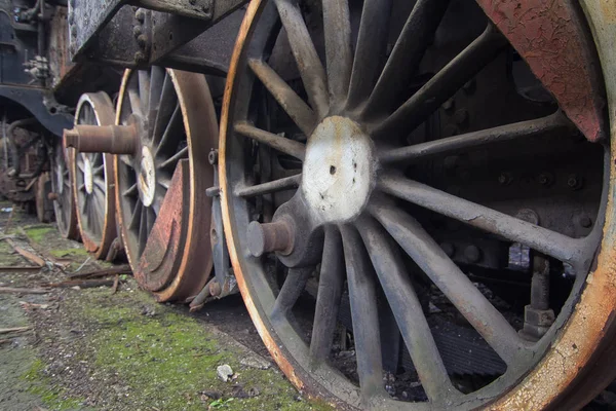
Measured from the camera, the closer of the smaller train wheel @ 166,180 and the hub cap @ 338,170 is the hub cap.
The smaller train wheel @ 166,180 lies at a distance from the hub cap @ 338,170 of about 1.85 m.
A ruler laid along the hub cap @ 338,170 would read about 0.39 m.
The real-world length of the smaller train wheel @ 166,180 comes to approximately 1.30 m.
